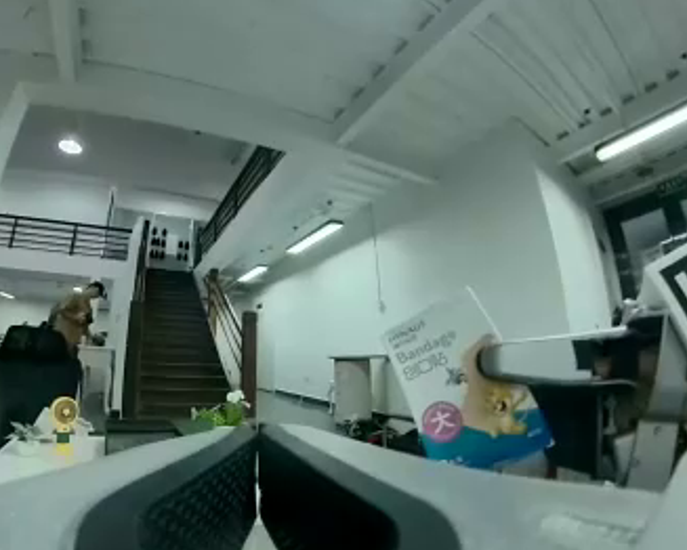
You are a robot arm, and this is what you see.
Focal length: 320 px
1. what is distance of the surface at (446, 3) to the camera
1.55 m
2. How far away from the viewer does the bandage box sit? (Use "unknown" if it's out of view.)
0.24 m
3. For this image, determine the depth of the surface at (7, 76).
1.07 m
